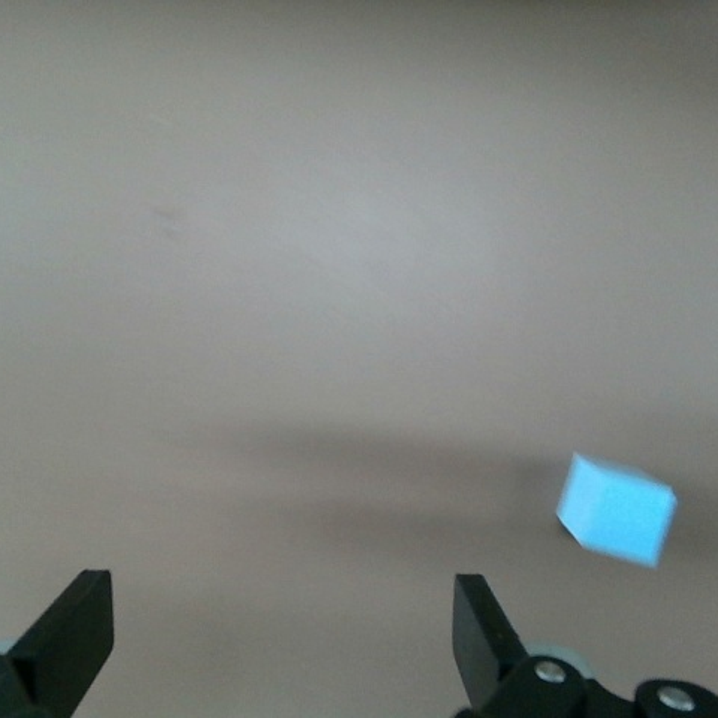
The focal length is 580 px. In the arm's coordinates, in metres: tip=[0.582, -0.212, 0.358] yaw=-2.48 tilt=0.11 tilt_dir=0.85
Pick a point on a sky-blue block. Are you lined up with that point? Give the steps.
Sky-blue block: pixel (617, 509)
Going straight down, the gripper lands at: (353, 390)
Error right in the image ≈ 0.211 m
Error up in the image ≈ -0.088 m
Image right, in the arm's axes = (cos(yaw), sin(yaw)) = (cos(-2.48), sin(-2.48)) = (-0.789, -0.614)
Image up, in the arm's axes = (-sin(yaw), cos(yaw)) = (0.614, -0.789)
Move = error right × image right + error up × image up = 0.211 × (-0.789, -0.614) + (-0.088) × (0.614, -0.789) = (-0.221, -0.060) m
Goal = tip + move = (0.582, -0.212) + (-0.221, -0.060) = (0.361, -0.272) m
Distance to move = √((-0.221)² + (-0.060)²) = 0.229 m
Lined up (within 0.02 m)? 0.229 ≥ 0.02, so no
